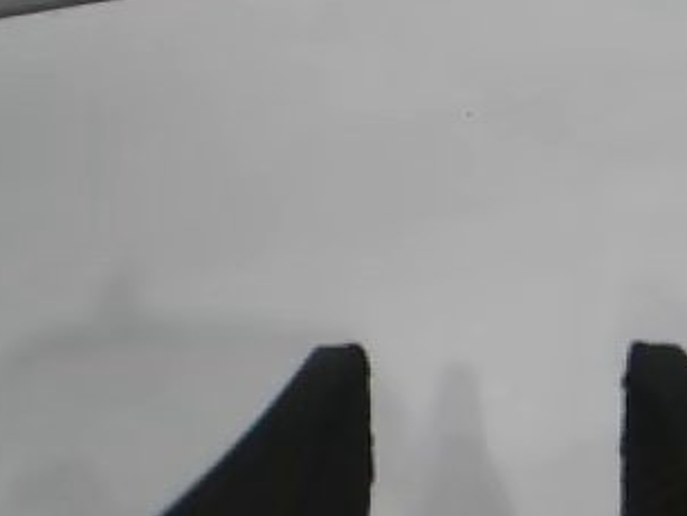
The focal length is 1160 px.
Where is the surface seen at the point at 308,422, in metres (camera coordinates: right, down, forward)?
(-0.003, 0.014, 0.103)

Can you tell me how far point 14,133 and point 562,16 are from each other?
0.425ft

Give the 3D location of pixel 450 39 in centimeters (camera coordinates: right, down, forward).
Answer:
(2.5, -5.3, 27.6)

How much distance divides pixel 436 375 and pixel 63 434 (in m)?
0.078

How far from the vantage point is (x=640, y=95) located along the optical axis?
0.271 metres

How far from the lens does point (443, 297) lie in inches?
10.27

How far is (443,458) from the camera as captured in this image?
252mm

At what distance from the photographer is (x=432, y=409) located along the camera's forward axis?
255 mm

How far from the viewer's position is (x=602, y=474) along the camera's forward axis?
250 mm

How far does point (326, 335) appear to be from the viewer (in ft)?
0.851

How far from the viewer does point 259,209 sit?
10.49 inches

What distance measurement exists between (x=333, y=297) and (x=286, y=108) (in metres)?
0.046

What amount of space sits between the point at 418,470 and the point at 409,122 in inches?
3.11

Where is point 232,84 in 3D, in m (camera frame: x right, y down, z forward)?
(-0.026, -0.041, 0.274)

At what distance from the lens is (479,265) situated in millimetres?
262

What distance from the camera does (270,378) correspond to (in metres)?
0.258

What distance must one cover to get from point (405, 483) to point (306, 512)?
164 millimetres
